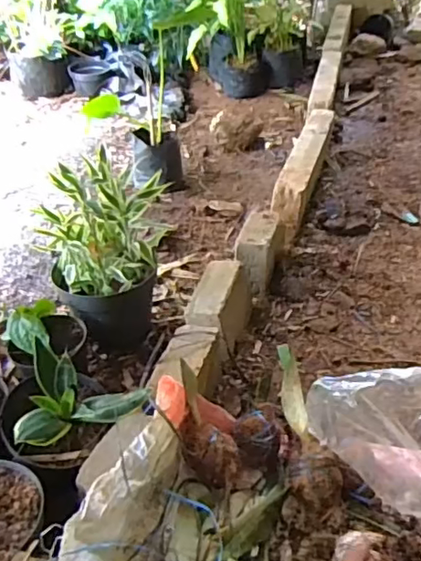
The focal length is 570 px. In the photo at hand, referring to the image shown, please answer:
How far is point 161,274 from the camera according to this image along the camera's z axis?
4.689 ft

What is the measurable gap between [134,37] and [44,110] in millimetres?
567

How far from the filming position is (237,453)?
0.875 m

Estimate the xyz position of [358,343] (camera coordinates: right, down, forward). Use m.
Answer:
(0.307, 0.133, 1.202)

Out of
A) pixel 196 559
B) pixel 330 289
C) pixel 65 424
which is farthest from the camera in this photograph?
pixel 330 289

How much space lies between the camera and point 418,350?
1.188 m

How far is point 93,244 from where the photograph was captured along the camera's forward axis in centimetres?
111.7

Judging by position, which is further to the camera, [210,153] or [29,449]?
[210,153]

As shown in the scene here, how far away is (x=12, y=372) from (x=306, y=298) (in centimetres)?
66.8

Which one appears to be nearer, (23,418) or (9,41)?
(23,418)

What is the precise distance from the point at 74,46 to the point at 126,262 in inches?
69.90

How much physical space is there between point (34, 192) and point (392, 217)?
110.3 centimetres

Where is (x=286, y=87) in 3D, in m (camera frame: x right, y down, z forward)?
(0.345, -0.894, 2.650)

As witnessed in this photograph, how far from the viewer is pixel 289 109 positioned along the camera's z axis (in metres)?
2.403

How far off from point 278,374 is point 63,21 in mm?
2103

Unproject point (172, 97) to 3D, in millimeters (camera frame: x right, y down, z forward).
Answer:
(-166, -770, 2380)

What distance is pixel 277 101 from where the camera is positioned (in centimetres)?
247.2

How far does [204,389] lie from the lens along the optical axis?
0.956m

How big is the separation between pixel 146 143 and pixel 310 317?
771mm

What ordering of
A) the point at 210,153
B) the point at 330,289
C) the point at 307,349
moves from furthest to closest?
1. the point at 210,153
2. the point at 330,289
3. the point at 307,349

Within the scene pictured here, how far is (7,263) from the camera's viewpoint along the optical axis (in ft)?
4.917

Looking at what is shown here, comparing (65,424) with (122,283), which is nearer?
(65,424)

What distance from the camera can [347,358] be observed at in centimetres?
116.6
